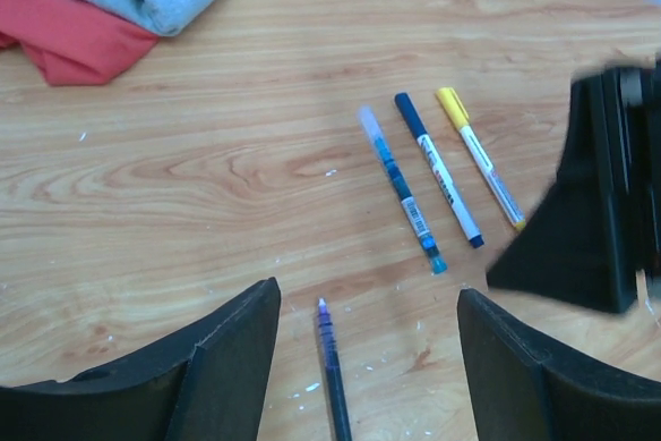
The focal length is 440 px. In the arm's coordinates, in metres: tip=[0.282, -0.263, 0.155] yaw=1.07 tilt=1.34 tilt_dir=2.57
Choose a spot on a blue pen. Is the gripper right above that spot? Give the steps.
Blue pen: at (366, 117)
Where the gripper would land: (301, 367)
Gap right in the picture ≈ 0.032 m
Gap up in the picture ≈ 0.195 m
Picture right, in the arm's axes = (cos(yaw), sin(yaw)) = (cos(1.07), sin(1.07)) = (0.480, 0.877)
Picture up, in the arm's axes = (-sin(yaw), cos(yaw)) = (-0.877, 0.480)
Move = gap right × picture right + gap up × picture up = 0.032 × (0.480, 0.877) + 0.195 × (-0.877, 0.480) = (-0.156, 0.122) m
New position = tip + move = (0.282, -0.263) + (-0.156, 0.122) = (0.126, -0.141) m
Distance to move = √((-0.156)² + 0.122²) = 0.198 m
Lined up (within 0.02 m)? 0.198 ≥ 0.02, so no
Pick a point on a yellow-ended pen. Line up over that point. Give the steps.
Yellow-ended pen: at (446, 94)
Where the gripper would land: (301, 367)
Gap right in the picture ≈ 0.100 m
Gap up in the picture ≈ 0.232 m
Picture right, in the arm's axes = (cos(yaw), sin(yaw)) = (cos(1.07), sin(1.07)) = (0.480, 0.877)
Picture up, in the arm's axes = (-sin(yaw), cos(yaw)) = (-0.877, 0.480)
Move = gap right × picture right + gap up × picture up = 0.100 × (0.480, 0.877) + 0.232 × (-0.877, 0.480) = (-0.155, 0.199) m
New position = tip + move = (0.282, -0.263) + (-0.155, 0.199) = (0.127, -0.064) m
Distance to move = √((-0.155)² + 0.199²) = 0.252 m
Lined up already (within 0.02 m)? 0.252 ≥ 0.02, so no
